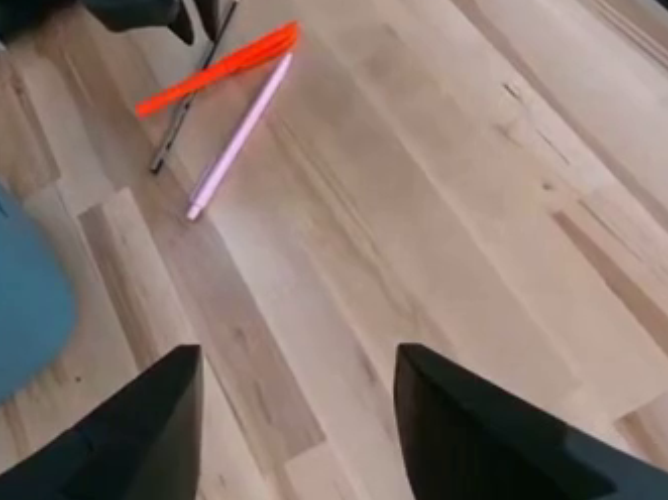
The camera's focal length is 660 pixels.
(1) Estimate the real-world distance between the spot at pixel x=13, y=335 and the spot at pixel x=107, y=490. Reply in plain English.
Solution: roughly 350 millimeters
(2) Depth check: is the spot at pixel x=178, y=303 in front of the spot at pixel x=475, y=476 from the camera's point of view?
Solution: no
(3) How far does the spot at pixel x=319, y=466 lie from the point of view of this shot? Reply in plain English.
Solution: It's about 376 millimeters away.
(4) What's the camera depth reading for the spot at pixel x=59, y=176? Reply in plain English.
Solution: Its depth is about 487 millimeters.
(5) Farther one, the spot at pixel x=107, y=490 or the spot at pixel x=13, y=335? Reply in plain English.
Solution: The spot at pixel x=13, y=335, by depth.
(6) How far from the camera would you say the spot at pixel x=568, y=371 is? Reply in plain English.
Solution: Somewhere near 377 millimeters.
